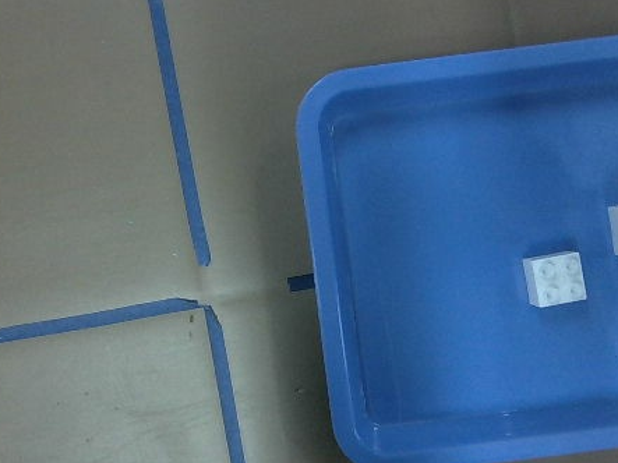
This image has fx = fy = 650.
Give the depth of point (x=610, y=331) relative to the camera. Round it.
0.45m
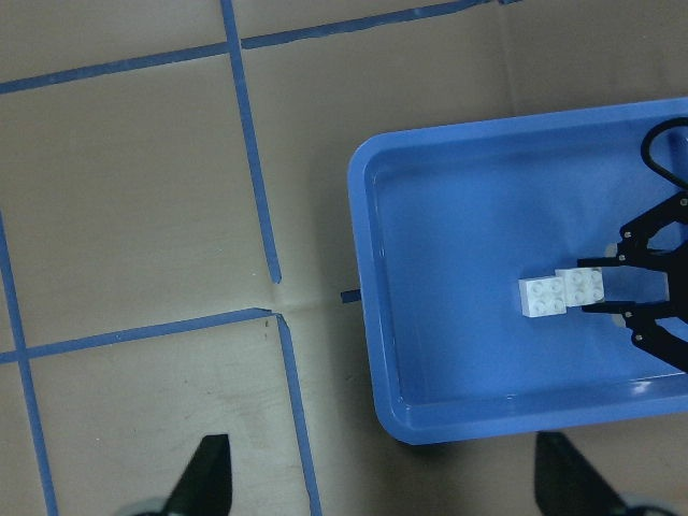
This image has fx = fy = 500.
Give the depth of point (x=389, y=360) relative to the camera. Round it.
0.43m
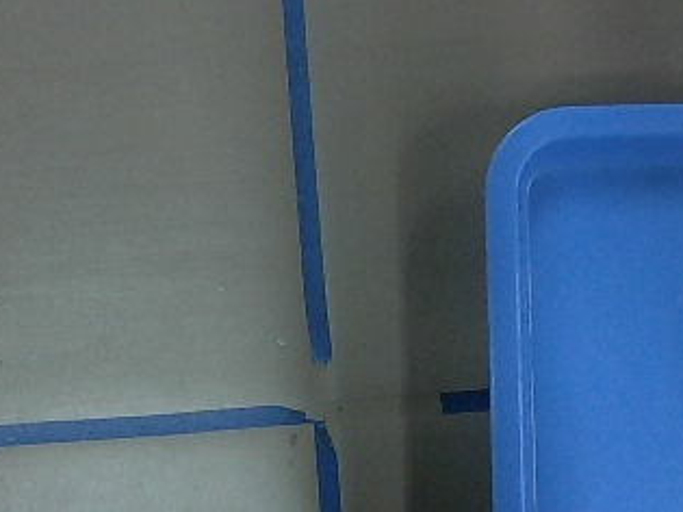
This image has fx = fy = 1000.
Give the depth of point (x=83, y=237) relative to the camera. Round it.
0.47m
